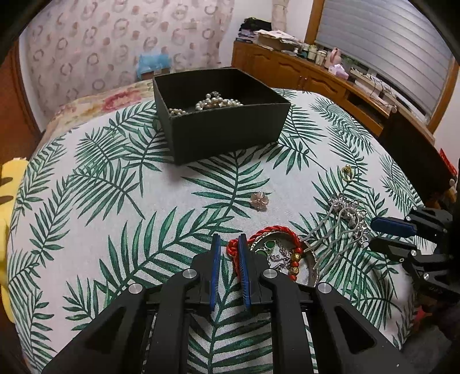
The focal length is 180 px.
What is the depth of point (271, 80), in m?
1.45
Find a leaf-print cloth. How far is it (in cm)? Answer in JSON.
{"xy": [115, 201], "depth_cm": 13.8}
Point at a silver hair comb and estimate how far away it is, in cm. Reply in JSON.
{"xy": [342, 219], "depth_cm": 15.7}
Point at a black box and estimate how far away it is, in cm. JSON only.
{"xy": [230, 135], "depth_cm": 16.7}
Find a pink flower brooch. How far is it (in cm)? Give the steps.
Location: (259, 200)
Edge pixels: (258, 211), (260, 191)
Apparent size = sqrt((260 - 258)^2 + (211 - 191)^2) = 20 px
Real size ≈ 1.8 cm
Distance from the camera = focal length * real size / apparent size = 180 * 1.8 / 20 = 16.2 cm
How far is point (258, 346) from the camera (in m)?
0.09
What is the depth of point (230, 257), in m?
0.12
